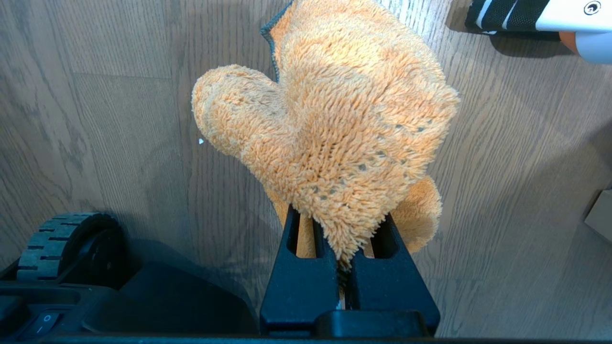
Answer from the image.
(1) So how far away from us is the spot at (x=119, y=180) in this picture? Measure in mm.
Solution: 453mm.
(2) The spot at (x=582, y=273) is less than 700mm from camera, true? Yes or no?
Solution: yes
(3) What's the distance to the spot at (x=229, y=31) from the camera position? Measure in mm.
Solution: About 360mm.
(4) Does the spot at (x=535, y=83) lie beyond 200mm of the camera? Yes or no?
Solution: yes
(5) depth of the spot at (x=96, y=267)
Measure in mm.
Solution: 421mm or so.
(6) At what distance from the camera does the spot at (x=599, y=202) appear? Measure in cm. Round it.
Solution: The camera is 43cm from the spot at (x=599, y=202).
